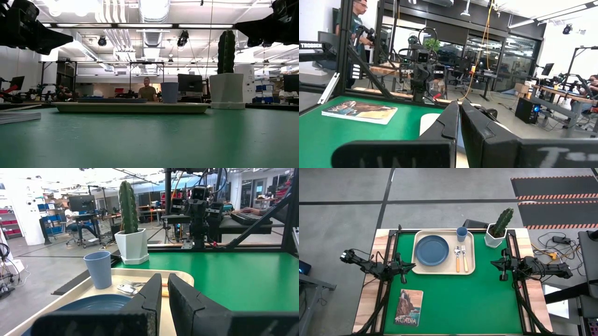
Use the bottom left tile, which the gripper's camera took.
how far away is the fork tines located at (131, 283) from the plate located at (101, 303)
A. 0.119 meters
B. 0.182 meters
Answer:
A
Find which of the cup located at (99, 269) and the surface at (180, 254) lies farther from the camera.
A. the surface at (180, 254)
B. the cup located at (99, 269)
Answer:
A
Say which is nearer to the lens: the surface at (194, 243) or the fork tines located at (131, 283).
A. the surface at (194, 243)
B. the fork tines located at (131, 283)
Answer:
B
